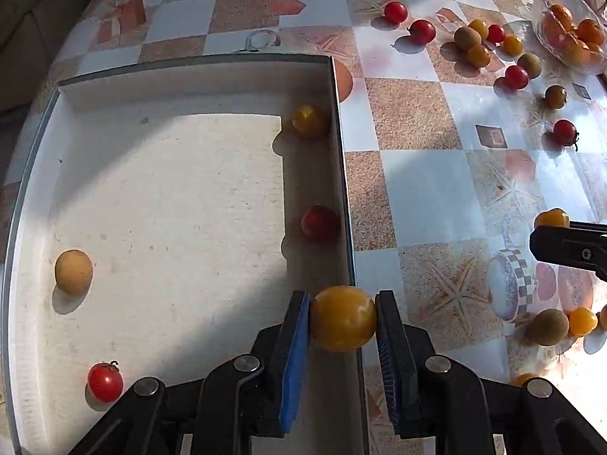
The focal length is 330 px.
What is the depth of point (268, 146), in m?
0.206
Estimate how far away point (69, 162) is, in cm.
18.2
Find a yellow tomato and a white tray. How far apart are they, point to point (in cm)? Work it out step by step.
Yellow tomato: at (341, 312), depth ≈ 10.8 cm
White tray: at (167, 171), depth ≈ 19.0 cm
Difference across the image ≈ 12.6 cm
Depth difference = 19.0 − 10.8 = 8.2 cm
Straight-line distance = √(difference across the image² + depth difference²) = √(12.6² + 8.2²) = 15.0 cm
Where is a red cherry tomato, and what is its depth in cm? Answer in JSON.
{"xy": [104, 378], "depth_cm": 12.6}
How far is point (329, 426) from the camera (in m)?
0.153
